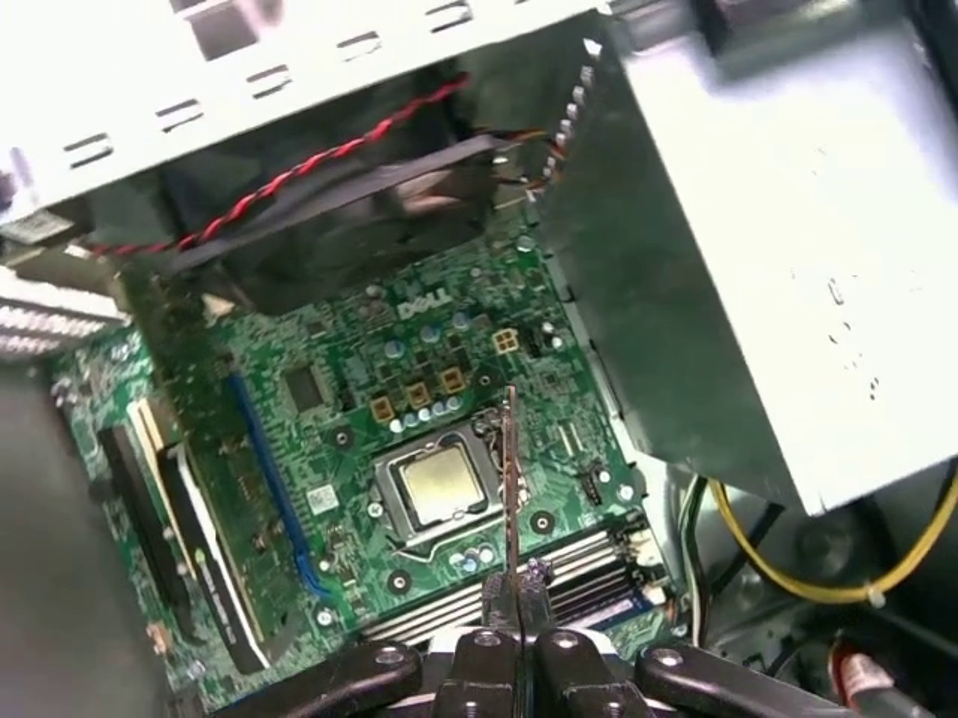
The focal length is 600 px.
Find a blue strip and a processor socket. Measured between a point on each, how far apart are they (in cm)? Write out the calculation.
Blue strip: pixel (258, 437), depth ≈ 28.0 cm
Processor socket: pixel (437, 482), depth ≈ 28.5 cm
Gap across the image ≈ 8.7 cm
Depth gap = 28.5 - 28.0 = 0.5 cm
Total distance = √(gap across the image² + depth gap²) = √(8.7² + 0.5²) = 8.7 cm
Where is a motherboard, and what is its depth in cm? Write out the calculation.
Location: (294, 470)
Edge pixels: (98, 501), (612, 429)
Span in the image = √((612 - 98)² + (501 - 429)²) = 519 px
Physical span ≈ 25.2 cm
Distance from the camera = focal length · physical span / span in the image = 600 · 25.2 / 519 = 29.1 cm
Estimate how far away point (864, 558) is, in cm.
30.5
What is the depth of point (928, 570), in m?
0.27
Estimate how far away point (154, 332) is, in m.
0.23
